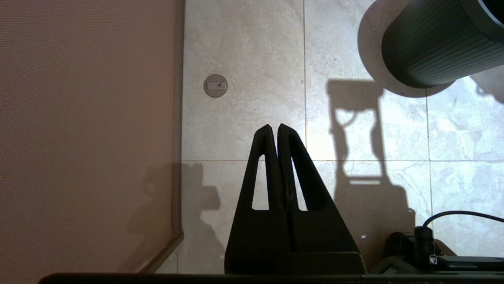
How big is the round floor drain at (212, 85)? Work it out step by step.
Real size ≈ 5.8 cm
Edge pixels: (203, 85), (227, 85)
Apparent size = 227 - 203 = 24 px
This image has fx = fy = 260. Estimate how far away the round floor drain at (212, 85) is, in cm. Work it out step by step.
Depth = focal length · real size / apparent size = 260 · 5.8 / 24 = 62.8 cm
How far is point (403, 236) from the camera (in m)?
0.527
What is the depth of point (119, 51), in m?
0.364
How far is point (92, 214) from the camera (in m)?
0.317
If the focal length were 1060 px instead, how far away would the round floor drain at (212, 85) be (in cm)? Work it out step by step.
Depth = focal length · real size / apparent size = 1060 · 5.8 / 24 = 256.2 cm
